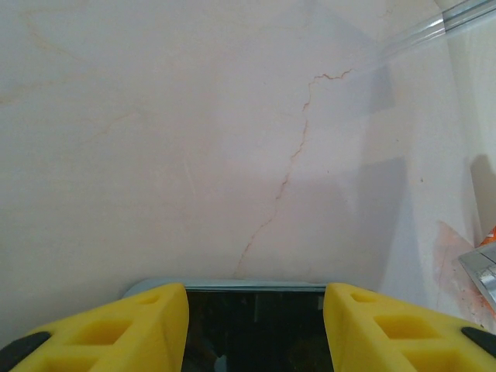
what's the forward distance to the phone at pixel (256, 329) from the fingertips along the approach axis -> It's 0.7 inches.
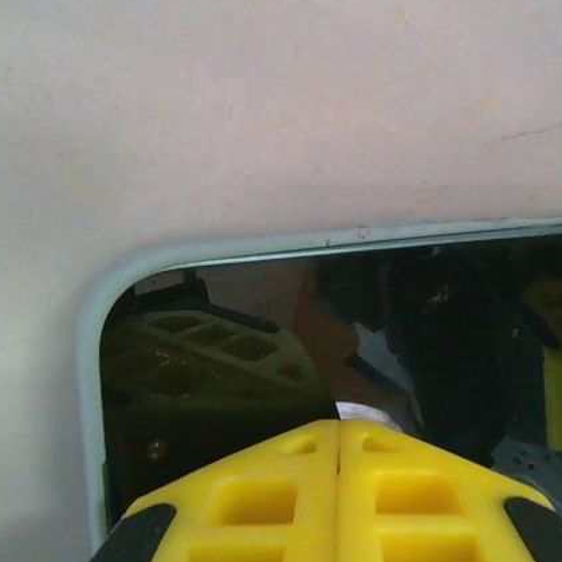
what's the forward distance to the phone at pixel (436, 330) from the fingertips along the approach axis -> It's 0.7 inches.
